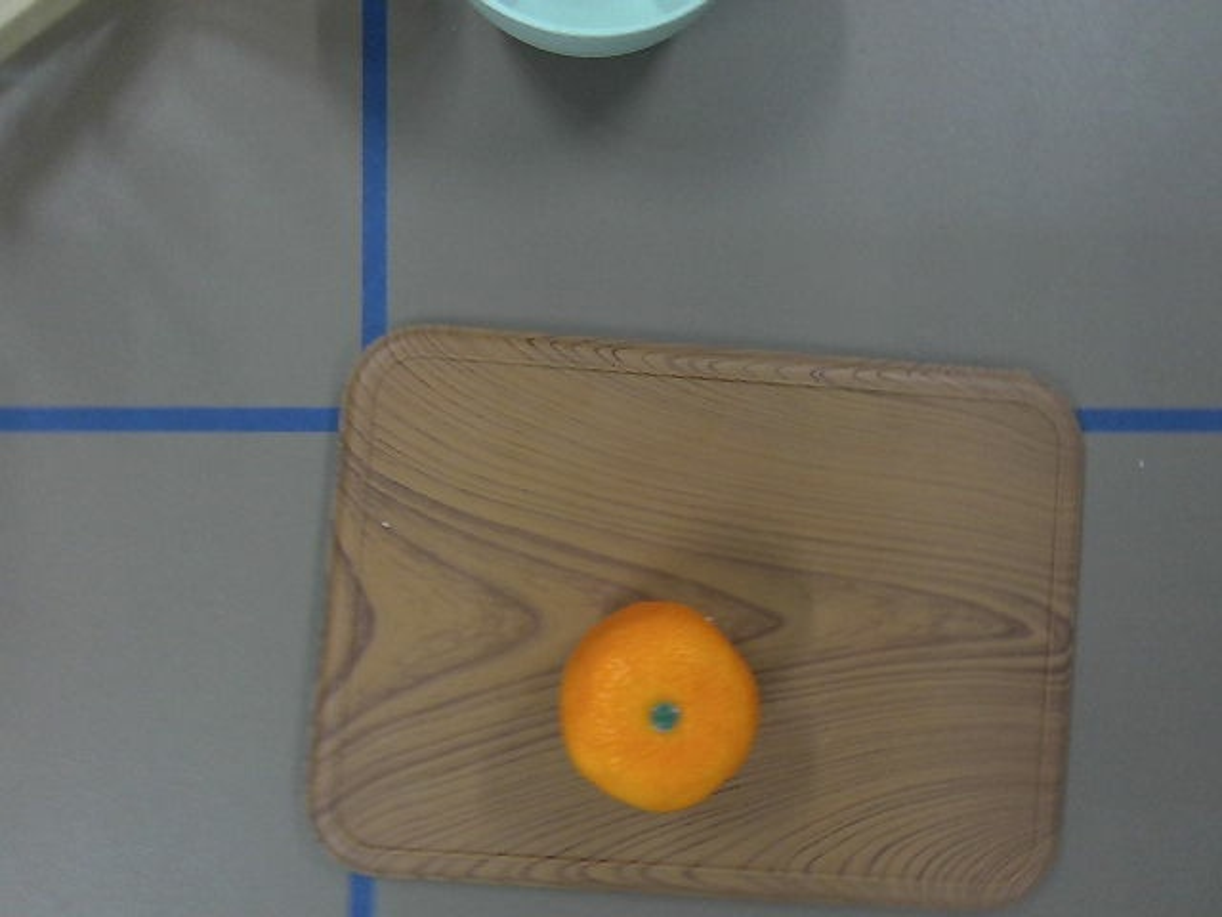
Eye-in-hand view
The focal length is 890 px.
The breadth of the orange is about 7 centimeters.
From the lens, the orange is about 31 centimeters away.
